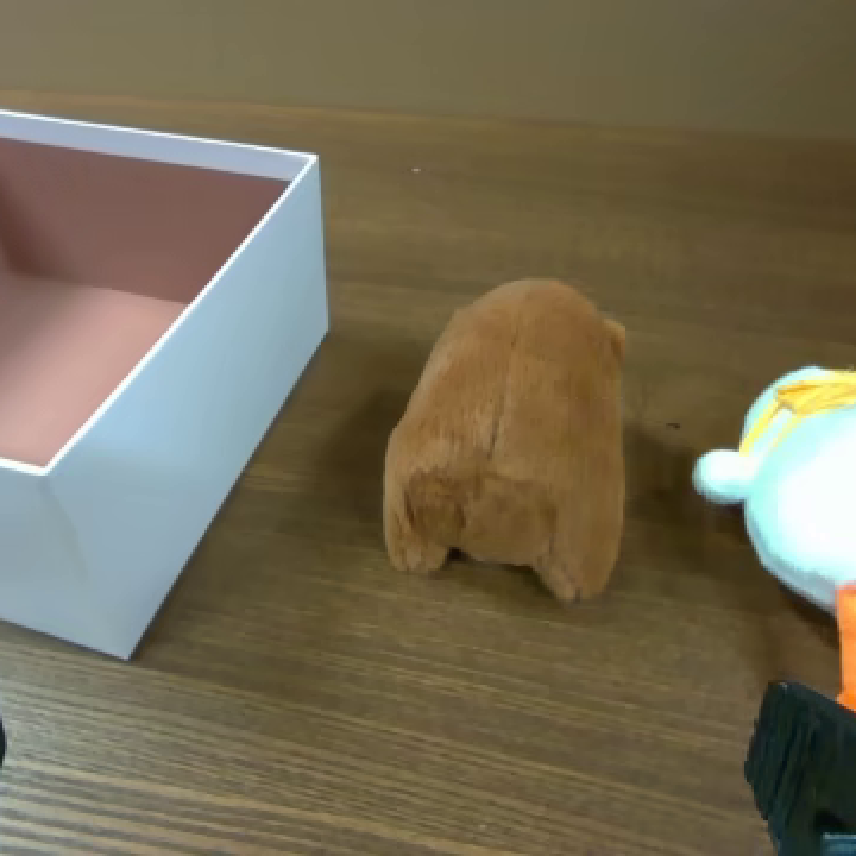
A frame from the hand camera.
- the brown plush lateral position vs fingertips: 3.3 centimeters to the right
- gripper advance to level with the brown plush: 13.5 centimeters
